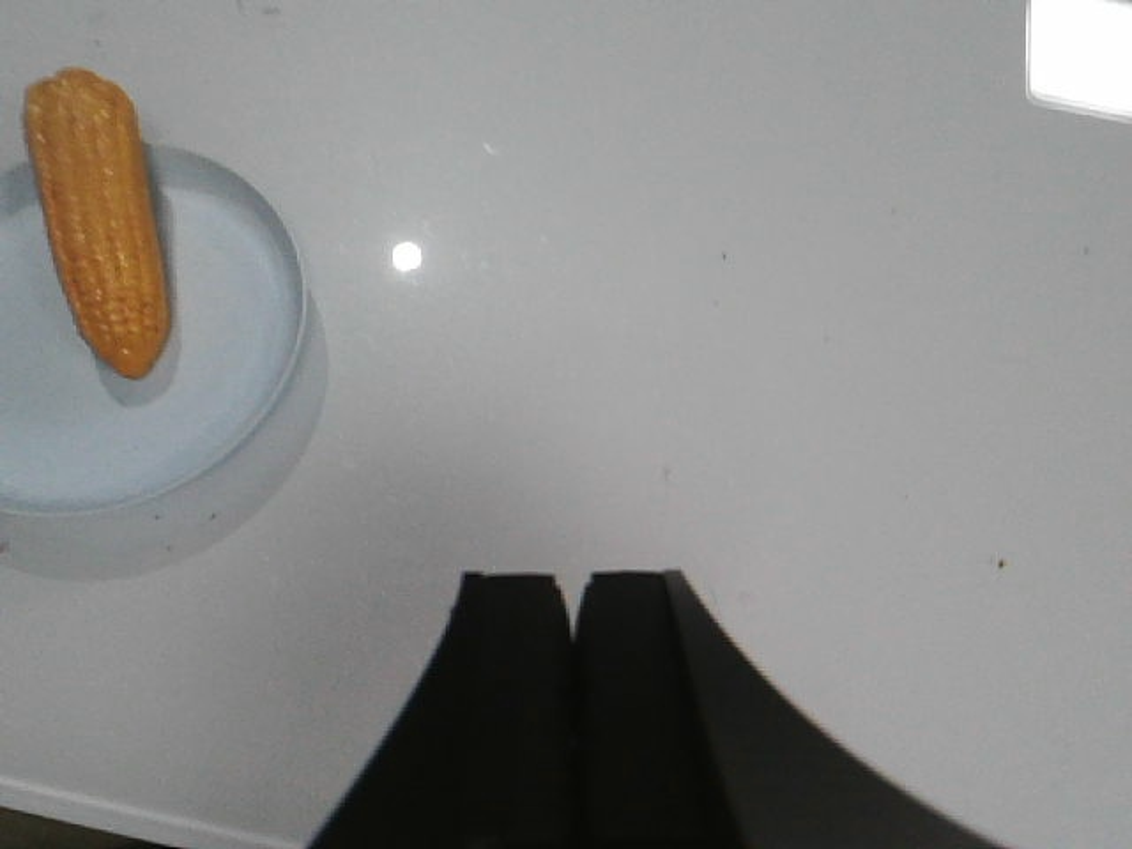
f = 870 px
Would the test x < width / 2 evaluate to true for the corn?
Yes
Should someone behind the camera, looking the same way, grab the corn with their left or right hand to avoid reaching across their body?
Left
